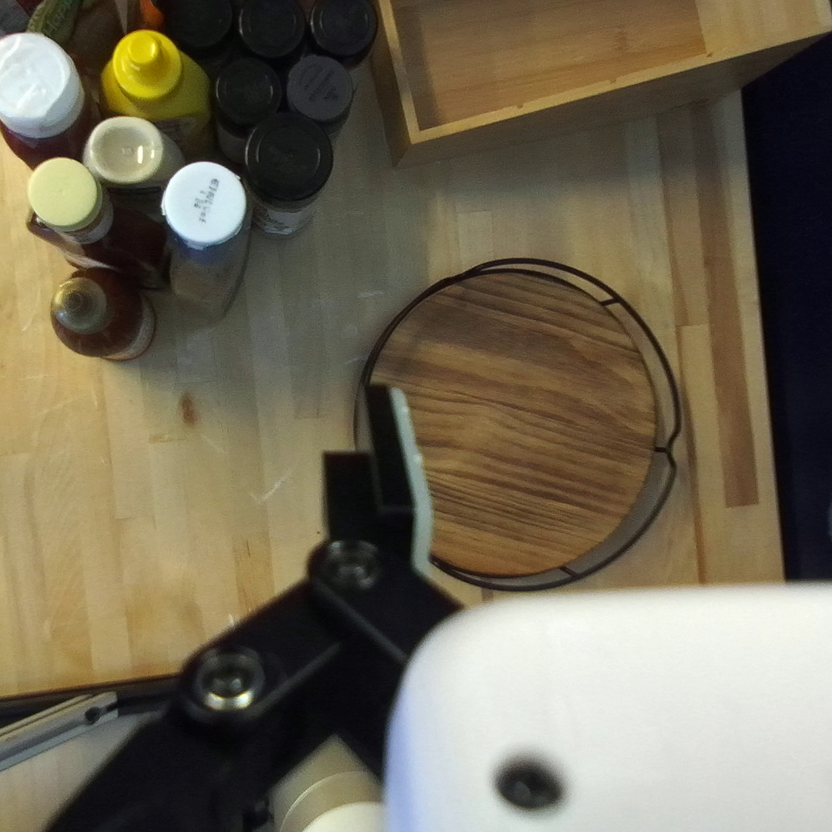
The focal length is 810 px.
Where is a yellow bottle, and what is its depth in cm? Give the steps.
Position in the image: (156, 82)
Edge pixels: (112, 57), (210, 117)
Apparent span = √((210 − 112)² + (117 − 57)²) = 115 px
Physical span ≈ 7.1 cm
Depth = focal length × physical span ÷ apparent span = 810 × 7.1 ÷ 115 = 50.0 cm
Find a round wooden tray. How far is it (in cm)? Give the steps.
Position in the image: (514, 365)
Edge pixels: (474, 275), (575, 560)
Apparent span = √((575 − 474)² + (560 − 275)²) = 302 px
Physical span ≈ 22.7 cm
Depth = focal length × physical span ÷ apparent span = 810 × 22.7 ÷ 302 = 60.9 cm
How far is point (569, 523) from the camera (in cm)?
61.1
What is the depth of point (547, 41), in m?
0.626
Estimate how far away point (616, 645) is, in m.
0.075
